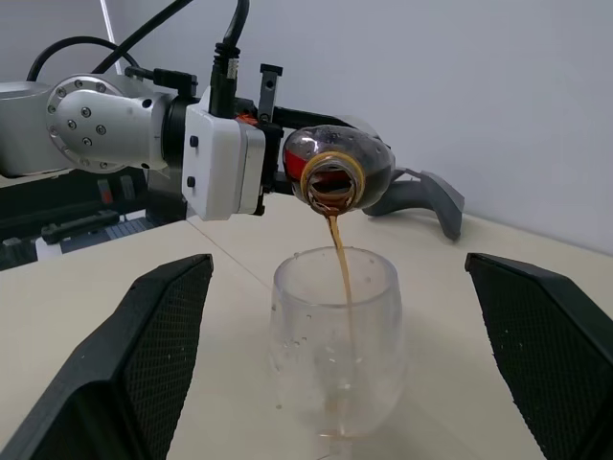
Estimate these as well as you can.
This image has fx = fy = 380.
Would you say the spot at pixel (252, 271) sits under 1m away from the camera? Yes or no? -> yes
I want to know how far the spot at pixel (162, 317) is from the camera. (in m) -> 0.069m
For this image, is the spot at pixel (147, 294) less than 0.03m away from the camera? Yes or no? -> no
